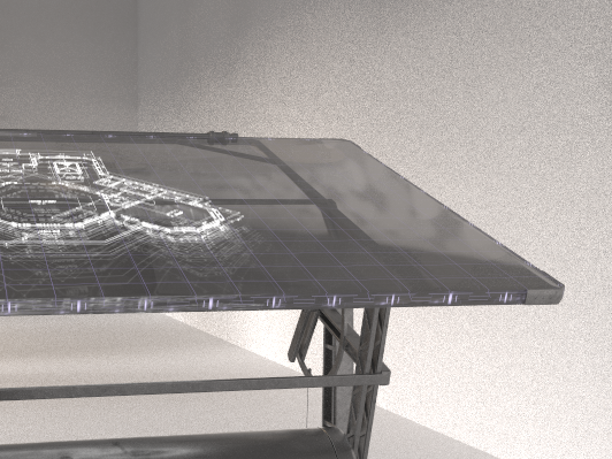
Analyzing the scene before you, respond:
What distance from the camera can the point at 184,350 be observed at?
18.3 ft

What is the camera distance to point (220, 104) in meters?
6.15

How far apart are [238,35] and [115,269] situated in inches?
177

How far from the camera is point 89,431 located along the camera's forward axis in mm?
3412

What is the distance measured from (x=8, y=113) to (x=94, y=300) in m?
7.33

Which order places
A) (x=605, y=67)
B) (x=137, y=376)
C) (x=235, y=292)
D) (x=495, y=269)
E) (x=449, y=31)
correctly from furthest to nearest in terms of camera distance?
1. (x=137, y=376)
2. (x=449, y=31)
3. (x=605, y=67)
4. (x=495, y=269)
5. (x=235, y=292)

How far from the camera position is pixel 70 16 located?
843 centimetres

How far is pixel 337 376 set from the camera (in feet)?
5.53

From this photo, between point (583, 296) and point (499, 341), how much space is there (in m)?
0.45

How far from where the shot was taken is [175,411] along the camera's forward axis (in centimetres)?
381

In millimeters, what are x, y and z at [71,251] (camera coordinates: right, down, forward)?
(-348, 32, 1493)

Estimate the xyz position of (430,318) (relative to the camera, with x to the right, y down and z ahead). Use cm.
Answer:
(43, 31, 360)

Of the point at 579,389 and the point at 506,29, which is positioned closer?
the point at 579,389

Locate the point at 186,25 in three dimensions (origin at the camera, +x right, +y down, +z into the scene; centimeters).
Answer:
(-81, -139, 694)

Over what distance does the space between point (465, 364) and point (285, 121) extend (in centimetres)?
201

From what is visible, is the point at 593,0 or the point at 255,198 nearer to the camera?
the point at 255,198

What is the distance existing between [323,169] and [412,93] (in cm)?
170

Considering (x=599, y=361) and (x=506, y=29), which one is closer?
(x=599, y=361)

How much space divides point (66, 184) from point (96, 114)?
6.89 m

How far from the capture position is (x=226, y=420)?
3.66m

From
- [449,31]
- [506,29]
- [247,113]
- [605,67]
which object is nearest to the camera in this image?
[605,67]

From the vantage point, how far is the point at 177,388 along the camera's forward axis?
159 centimetres

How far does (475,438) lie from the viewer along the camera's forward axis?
3311 millimetres
